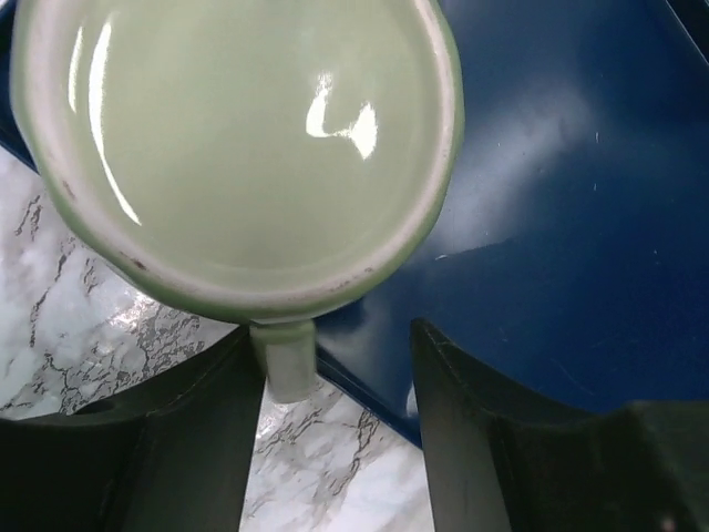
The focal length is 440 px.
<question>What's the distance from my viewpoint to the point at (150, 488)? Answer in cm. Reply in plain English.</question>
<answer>The point at (150, 488) is at a depth of 7 centimetres.</answer>
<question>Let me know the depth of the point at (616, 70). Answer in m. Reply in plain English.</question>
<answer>The estimated depth of the point at (616, 70) from the camera is 0.19 metres.</answer>
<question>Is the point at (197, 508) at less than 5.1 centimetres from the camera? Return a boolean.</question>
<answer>False</answer>
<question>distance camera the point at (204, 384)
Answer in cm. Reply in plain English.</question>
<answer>The point at (204, 384) appears at a camera distance of 9 centimetres.</answer>
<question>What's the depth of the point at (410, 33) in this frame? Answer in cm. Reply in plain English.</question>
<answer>The distance from the camera to the point at (410, 33) is 10 centimetres.</answer>
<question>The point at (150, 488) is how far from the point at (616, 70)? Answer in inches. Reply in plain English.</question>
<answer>The direct distance between the point at (616, 70) and the point at (150, 488) works out to 9 inches.</answer>
